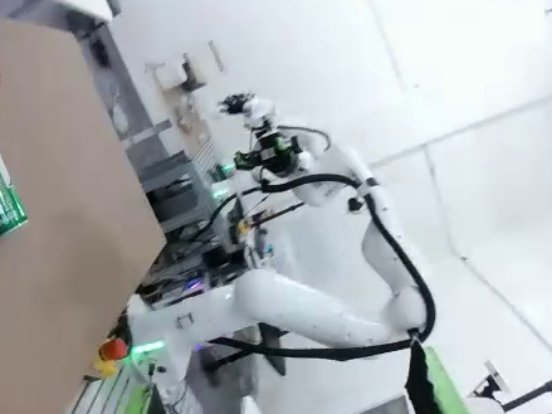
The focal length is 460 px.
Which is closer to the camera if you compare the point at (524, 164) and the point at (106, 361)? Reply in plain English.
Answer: Should be the point at (106, 361).
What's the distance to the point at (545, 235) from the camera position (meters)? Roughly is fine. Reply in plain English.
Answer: That's 4.2 metres.
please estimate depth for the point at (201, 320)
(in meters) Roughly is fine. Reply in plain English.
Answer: Close to 1.0 metres.
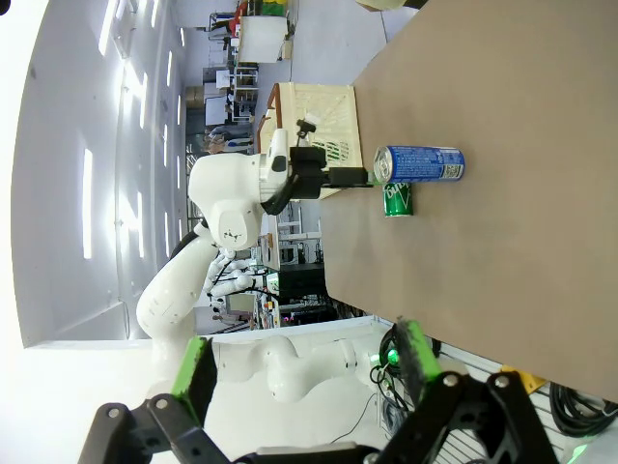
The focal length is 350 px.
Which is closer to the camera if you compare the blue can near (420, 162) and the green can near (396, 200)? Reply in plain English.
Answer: Should be the blue can.
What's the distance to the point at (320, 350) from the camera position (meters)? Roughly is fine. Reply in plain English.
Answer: That's 1.0 metres.
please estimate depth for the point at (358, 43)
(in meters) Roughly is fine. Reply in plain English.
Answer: Close to 2.5 metres.
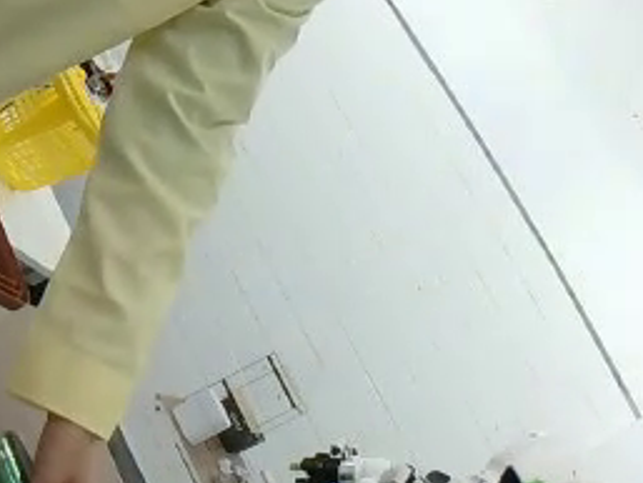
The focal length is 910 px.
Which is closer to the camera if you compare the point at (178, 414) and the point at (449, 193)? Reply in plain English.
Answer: Should be the point at (178, 414).
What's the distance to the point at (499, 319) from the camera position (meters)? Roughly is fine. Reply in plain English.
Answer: That's 4.6 metres.
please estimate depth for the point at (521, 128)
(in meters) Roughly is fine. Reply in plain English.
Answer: Close to 4.6 metres.
